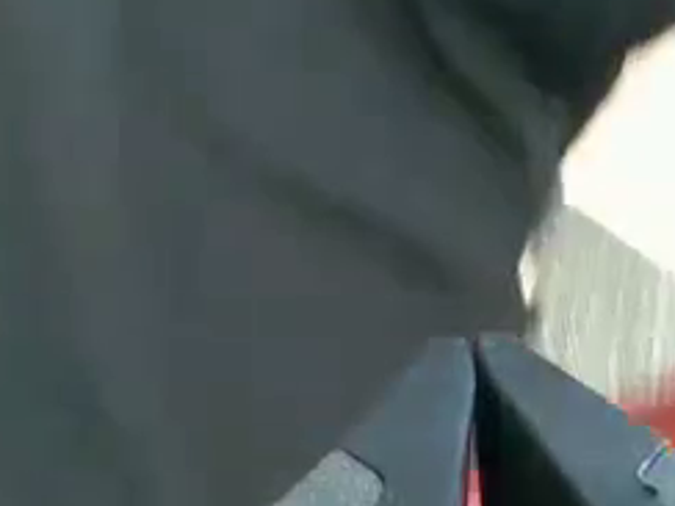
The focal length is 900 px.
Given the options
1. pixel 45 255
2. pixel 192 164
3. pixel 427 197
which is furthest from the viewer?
pixel 427 197

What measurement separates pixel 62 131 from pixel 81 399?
0.267 feet

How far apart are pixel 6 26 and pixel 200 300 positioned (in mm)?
102

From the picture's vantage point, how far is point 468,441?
0.249 feet

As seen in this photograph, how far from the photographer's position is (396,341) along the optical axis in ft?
1.023

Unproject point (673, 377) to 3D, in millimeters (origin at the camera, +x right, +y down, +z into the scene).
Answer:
(144, 53, 377)

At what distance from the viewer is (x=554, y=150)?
14.71 inches

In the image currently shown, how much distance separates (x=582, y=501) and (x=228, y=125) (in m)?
0.254

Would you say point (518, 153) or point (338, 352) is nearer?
point (338, 352)

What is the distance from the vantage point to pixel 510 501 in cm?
8.4

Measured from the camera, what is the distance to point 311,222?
309mm

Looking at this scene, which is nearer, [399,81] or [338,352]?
[338,352]

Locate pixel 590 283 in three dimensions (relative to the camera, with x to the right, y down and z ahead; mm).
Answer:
(106, 13, 369)

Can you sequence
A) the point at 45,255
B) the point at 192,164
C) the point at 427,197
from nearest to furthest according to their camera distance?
the point at 45,255, the point at 192,164, the point at 427,197

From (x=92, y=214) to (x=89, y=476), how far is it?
0.076 metres

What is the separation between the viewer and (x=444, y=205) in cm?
34.0

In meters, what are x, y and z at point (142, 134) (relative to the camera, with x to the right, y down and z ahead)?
(-0.061, -0.038, 0.289)

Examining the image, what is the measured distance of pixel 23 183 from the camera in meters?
0.265

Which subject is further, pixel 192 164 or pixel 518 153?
pixel 518 153

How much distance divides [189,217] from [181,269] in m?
0.018

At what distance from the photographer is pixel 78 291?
0.263m

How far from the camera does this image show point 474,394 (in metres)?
0.087

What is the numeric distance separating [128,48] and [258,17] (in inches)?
2.06
